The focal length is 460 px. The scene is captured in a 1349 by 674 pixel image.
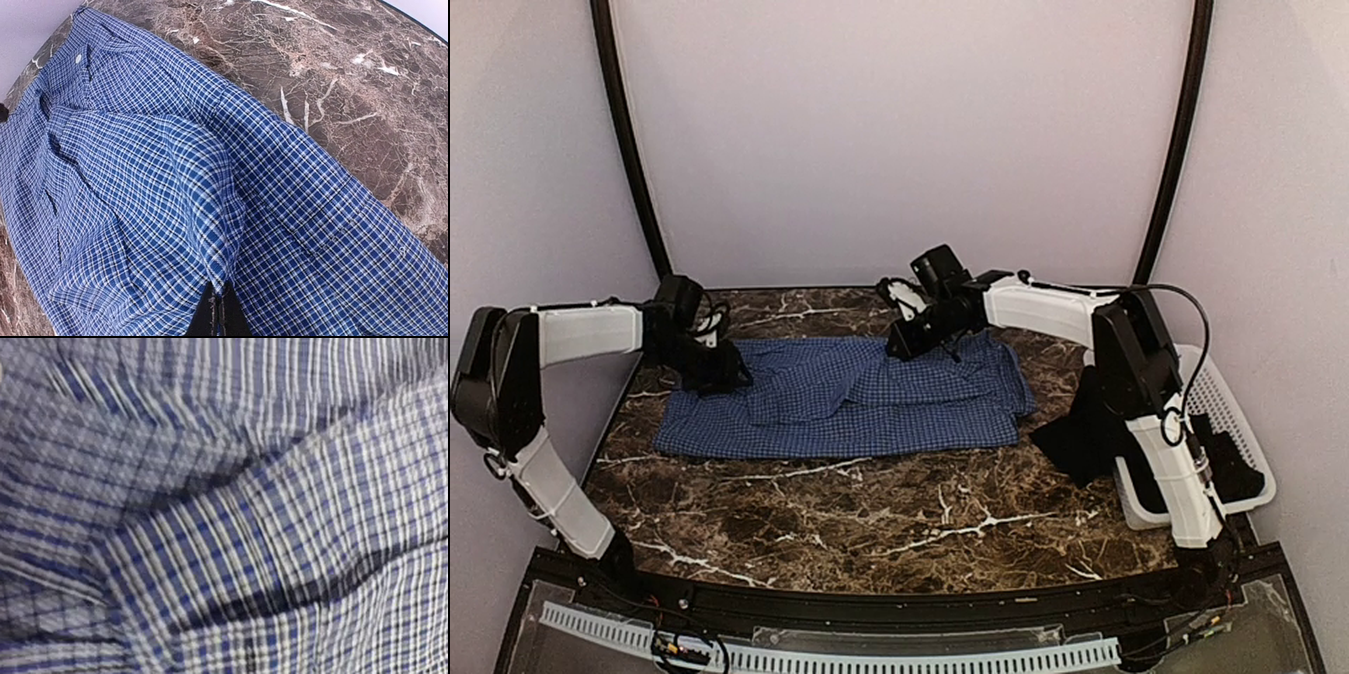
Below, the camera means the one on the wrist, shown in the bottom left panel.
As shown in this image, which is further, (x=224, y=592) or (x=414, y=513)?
(x=414, y=513)

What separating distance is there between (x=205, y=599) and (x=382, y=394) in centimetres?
10.7

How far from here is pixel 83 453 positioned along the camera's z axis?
140mm

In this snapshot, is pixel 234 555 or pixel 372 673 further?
pixel 372 673

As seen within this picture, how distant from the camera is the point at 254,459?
154 mm

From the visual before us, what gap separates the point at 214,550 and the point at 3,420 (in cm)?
7.9

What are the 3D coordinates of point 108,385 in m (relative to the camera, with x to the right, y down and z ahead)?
(-0.038, -0.040, 0.143)

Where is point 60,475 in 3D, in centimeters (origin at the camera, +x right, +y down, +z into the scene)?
(-5.1, -1.0, 13.7)

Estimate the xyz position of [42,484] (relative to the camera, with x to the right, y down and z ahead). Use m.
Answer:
(-0.057, -0.007, 0.135)

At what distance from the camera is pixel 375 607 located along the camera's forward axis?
16.7 cm

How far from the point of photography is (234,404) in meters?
0.15

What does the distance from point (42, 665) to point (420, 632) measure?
0.497 feet

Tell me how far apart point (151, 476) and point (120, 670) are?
65mm

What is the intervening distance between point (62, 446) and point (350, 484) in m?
0.10

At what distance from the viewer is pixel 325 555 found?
0.16 meters

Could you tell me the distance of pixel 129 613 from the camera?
13.6 cm

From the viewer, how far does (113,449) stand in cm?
14.4

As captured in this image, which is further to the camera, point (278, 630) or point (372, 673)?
point (372, 673)

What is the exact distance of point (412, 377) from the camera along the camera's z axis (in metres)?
0.18

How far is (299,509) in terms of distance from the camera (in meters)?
0.15

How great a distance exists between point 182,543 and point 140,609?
0.03 m
